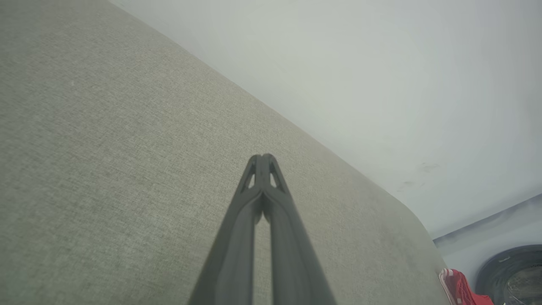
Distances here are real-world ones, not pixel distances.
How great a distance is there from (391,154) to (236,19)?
0.68 metres

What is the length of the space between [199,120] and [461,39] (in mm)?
700

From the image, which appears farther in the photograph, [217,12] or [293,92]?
[293,92]

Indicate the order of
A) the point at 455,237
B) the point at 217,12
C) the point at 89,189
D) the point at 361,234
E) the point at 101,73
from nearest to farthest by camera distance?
the point at 89,189 < the point at 101,73 < the point at 361,234 < the point at 217,12 < the point at 455,237

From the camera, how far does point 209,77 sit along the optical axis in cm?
39.3

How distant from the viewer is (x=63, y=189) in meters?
0.14

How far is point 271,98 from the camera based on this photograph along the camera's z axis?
650mm

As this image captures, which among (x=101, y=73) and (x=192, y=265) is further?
(x=101, y=73)

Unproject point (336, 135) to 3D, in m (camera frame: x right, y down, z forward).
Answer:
(0.230, -0.033, 0.718)

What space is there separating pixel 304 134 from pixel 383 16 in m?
0.36

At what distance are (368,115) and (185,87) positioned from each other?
0.57m

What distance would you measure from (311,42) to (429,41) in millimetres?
314

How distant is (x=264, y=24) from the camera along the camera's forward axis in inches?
21.02

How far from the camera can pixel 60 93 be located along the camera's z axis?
7.41 inches

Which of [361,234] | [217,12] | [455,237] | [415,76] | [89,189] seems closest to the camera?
[89,189]

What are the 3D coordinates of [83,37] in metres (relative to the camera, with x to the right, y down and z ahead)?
(-0.239, -0.138, 0.256)

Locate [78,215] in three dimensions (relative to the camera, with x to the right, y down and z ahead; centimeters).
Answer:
(-13.6, 5.0, 14.2)

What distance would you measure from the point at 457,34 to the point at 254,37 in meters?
0.54

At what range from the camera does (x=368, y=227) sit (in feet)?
1.22

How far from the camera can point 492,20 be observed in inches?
19.57

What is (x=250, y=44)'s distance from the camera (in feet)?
1.85

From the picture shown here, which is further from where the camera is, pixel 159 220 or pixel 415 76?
pixel 415 76

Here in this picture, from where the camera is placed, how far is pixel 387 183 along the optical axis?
0.84 meters
